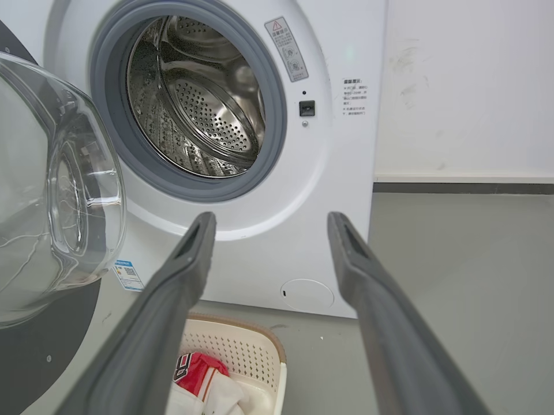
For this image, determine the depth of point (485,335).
24.0 in

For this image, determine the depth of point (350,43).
13.6 in

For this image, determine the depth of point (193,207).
22.2 in

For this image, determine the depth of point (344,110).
15.3 in

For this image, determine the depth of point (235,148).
34.9 in

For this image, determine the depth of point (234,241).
22.4 in

